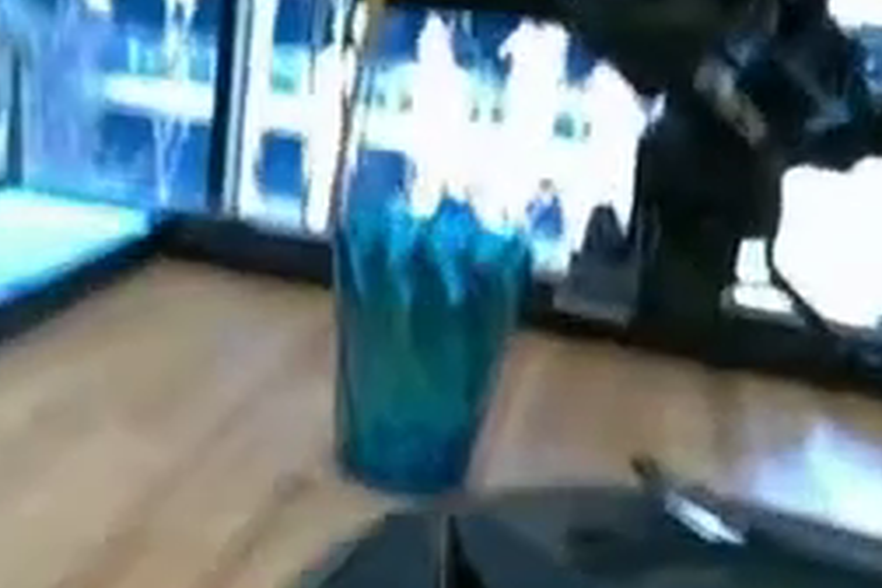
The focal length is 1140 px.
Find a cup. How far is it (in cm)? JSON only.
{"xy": [435, 271], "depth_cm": 47.2}
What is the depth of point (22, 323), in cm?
63.2
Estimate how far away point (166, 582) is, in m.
0.412
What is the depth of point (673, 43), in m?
0.544
